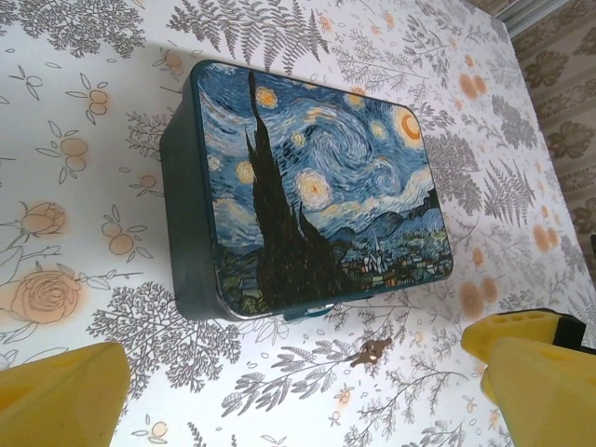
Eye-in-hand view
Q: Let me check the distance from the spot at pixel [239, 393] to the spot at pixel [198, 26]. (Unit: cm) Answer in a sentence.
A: The vector from the spot at pixel [239, 393] to the spot at pixel [198, 26] has a length of 26.3 cm.
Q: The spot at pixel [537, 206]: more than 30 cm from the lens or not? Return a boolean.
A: true
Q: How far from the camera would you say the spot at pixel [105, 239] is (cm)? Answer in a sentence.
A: The spot at pixel [105, 239] has a depth from the camera of 20.1 cm.
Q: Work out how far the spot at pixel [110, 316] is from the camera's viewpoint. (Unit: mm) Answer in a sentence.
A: The camera sees the spot at pixel [110, 316] at a depth of 193 mm.
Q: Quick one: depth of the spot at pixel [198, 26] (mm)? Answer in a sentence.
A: The range from the camera to the spot at pixel [198, 26] is 274 mm.
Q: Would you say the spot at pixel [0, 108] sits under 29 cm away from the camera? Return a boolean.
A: true
